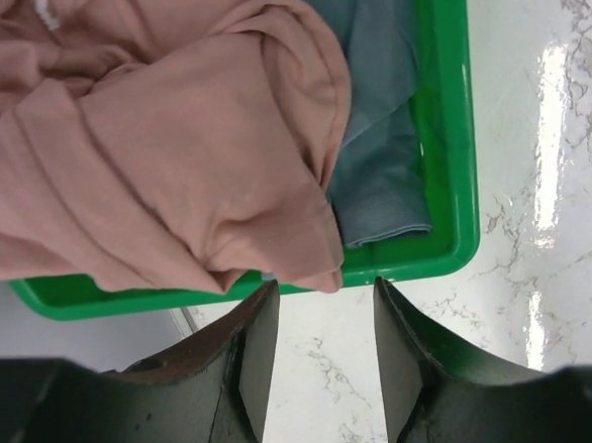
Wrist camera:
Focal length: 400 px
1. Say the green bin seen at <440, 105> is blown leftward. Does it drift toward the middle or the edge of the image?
The middle
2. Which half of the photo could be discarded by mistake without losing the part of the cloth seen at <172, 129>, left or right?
Right
